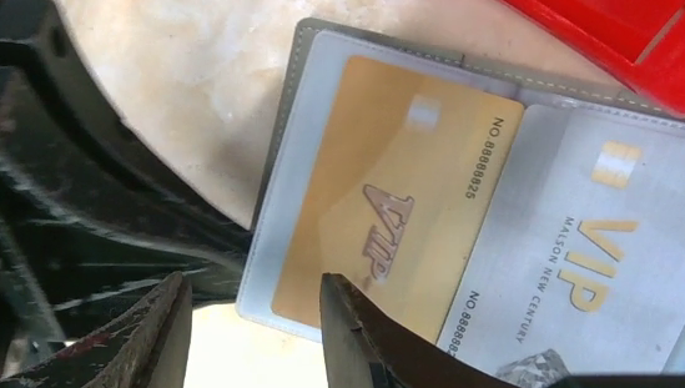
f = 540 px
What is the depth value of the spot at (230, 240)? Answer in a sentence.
It's roughly 17.2 centimetres from the lens.
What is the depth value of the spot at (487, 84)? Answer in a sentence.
It's roughly 16.5 centimetres from the lens.
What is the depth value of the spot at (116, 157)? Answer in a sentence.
It's roughly 14.4 centimetres from the lens.
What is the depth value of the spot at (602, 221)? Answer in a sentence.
It's roughly 14.9 centimetres from the lens.
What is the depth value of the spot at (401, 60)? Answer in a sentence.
It's roughly 16.7 centimetres from the lens.
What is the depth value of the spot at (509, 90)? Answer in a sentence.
It's roughly 16.5 centimetres from the lens.
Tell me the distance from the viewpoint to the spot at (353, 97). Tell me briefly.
16.9 centimetres, roughly.
